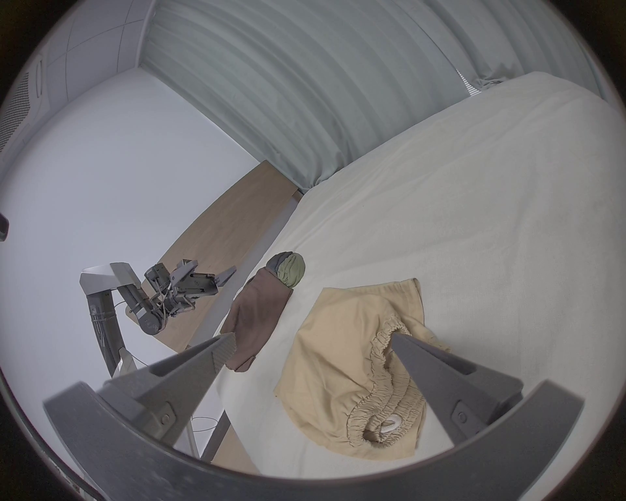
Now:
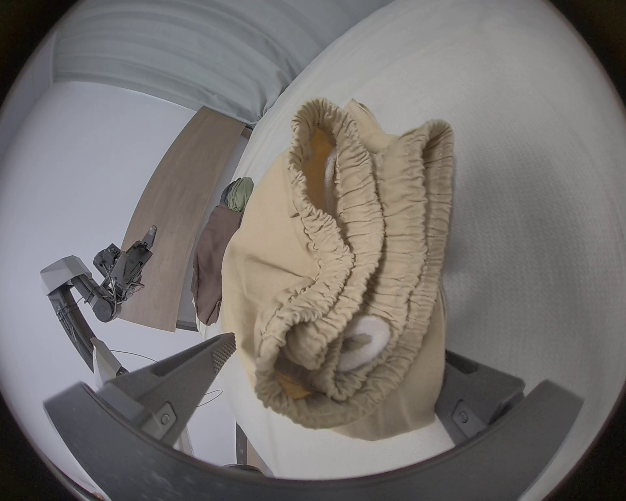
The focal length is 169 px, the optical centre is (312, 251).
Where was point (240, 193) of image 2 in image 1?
[294, 271]
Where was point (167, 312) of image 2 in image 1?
[181, 335]
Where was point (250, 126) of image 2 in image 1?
[302, 191]
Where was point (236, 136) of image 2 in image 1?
[287, 196]
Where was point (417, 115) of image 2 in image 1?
[444, 308]
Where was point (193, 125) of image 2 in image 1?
[254, 175]
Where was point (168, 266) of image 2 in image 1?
hidden
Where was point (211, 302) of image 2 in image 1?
[244, 354]
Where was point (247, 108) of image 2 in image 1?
[303, 175]
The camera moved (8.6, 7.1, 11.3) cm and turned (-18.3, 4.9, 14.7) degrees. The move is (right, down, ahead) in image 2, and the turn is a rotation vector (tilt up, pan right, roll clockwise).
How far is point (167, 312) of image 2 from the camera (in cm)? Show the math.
Same point in image 1: (181, 335)
Lens distortion: too large to triangulate
Estimated depth ≈ 67.6 cm
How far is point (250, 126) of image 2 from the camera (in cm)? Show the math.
Same point in image 1: (302, 191)
Lens distortion: too large to triangulate
Estimated depth ≈ 110.8 cm
